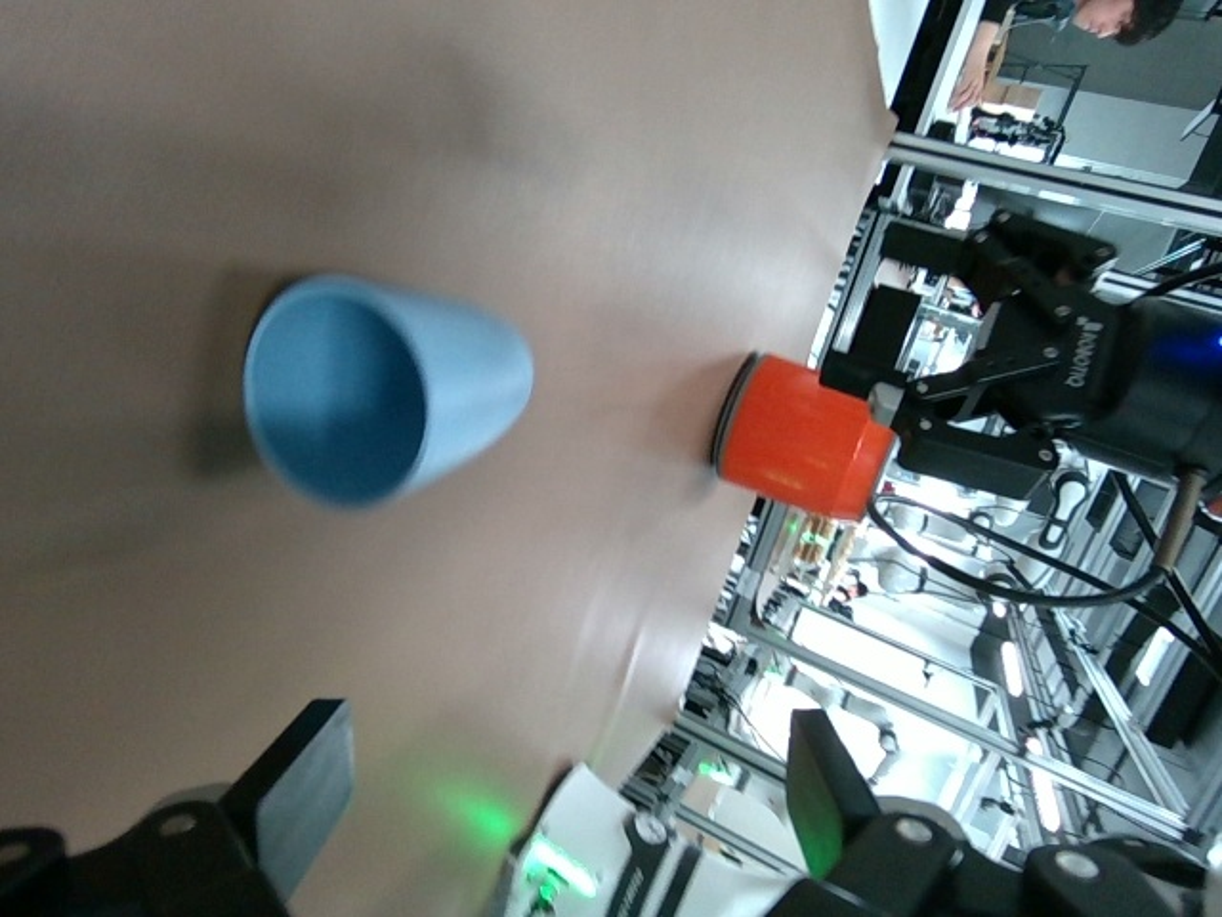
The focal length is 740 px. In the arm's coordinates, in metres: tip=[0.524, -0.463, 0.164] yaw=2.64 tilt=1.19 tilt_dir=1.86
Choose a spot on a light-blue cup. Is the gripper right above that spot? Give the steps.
Light-blue cup: at (379, 386)
Where the gripper would land: (92, 487)
Error right in the image ≈ 0.105 m
Error up in the image ≈ -0.036 m (measured parallel to the ground, though from here the point appears above the landing spot)
Image right, in the arm's axes = (cos(yaw), sin(yaw)) = (cos(2.64), sin(2.64)) = (-0.877, 0.481)
Image up, in the arm's axes = (-sin(yaw), cos(yaw)) = (-0.481, -0.877)
Move = error right × image right + error up × image up = 0.105 × (-0.877, 0.481) + (-0.036) × (-0.481, -0.877) = (-0.075, 0.082) m
Target = tip + move = (0.524, -0.463) + (-0.075, 0.082) = (0.449, -0.381) m
Distance to move = √((-0.075)² + 0.082²) = 0.111 m
Lined up (within 0.02 m)? 0.111 ≥ 0.02, so no
